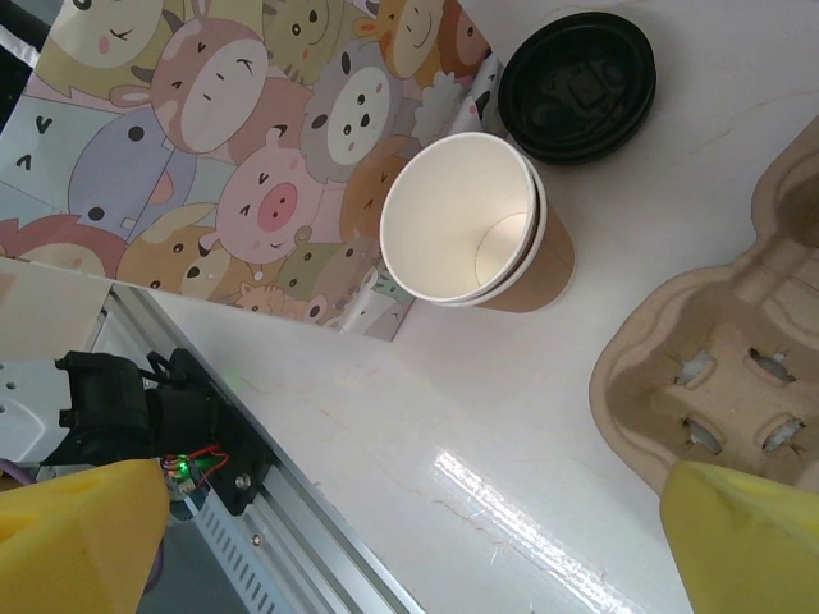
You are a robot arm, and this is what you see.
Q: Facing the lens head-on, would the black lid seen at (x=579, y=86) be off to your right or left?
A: left
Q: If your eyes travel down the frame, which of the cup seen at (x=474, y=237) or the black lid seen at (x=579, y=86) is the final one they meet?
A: the cup
